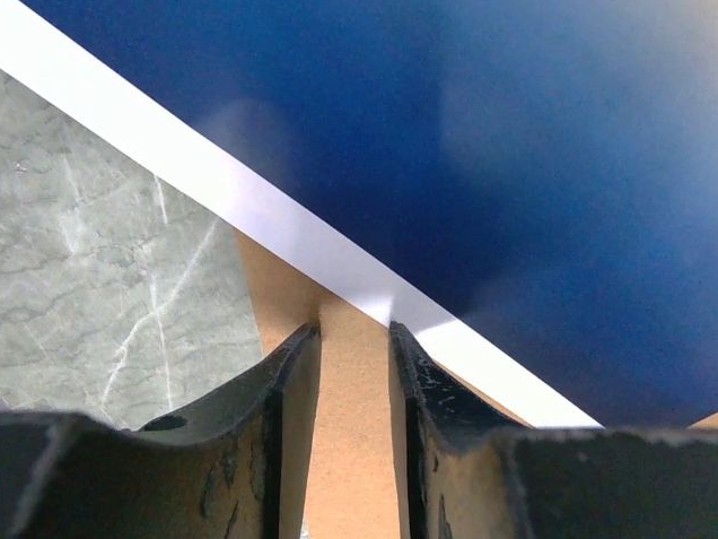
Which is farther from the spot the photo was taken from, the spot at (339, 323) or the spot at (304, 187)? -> spot at (339, 323)
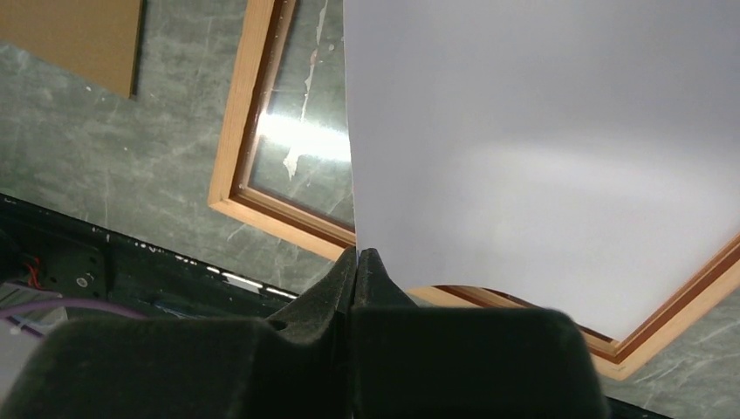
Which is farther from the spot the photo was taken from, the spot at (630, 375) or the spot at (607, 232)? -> spot at (630, 375)
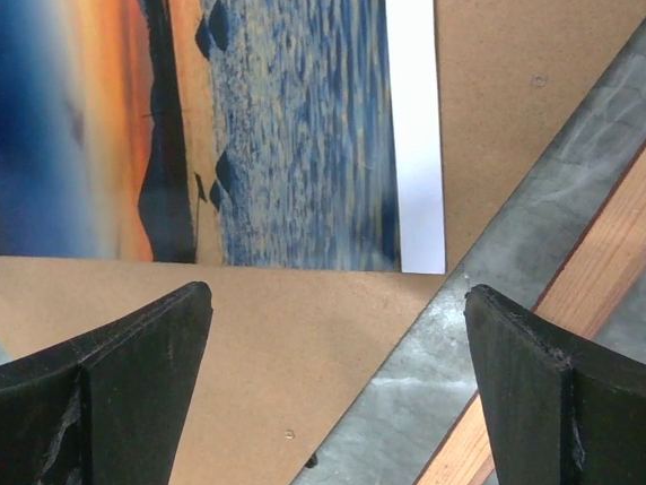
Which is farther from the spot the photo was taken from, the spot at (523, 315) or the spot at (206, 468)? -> spot at (206, 468)
